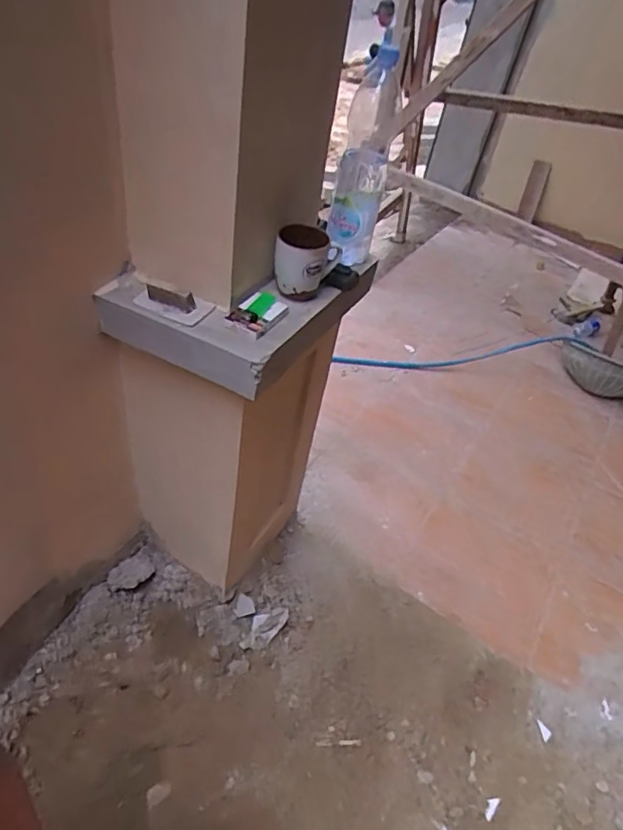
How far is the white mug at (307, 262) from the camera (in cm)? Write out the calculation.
Edges: (302, 224), (302, 301)
Real size ~ 12.5 cm
Size in pixels = 301 - 224 = 77 px
Focal length ~ 550 px
Depth = focal length * real size / size in pixels = 550 * 12.5 / 77 = 89.3 cm
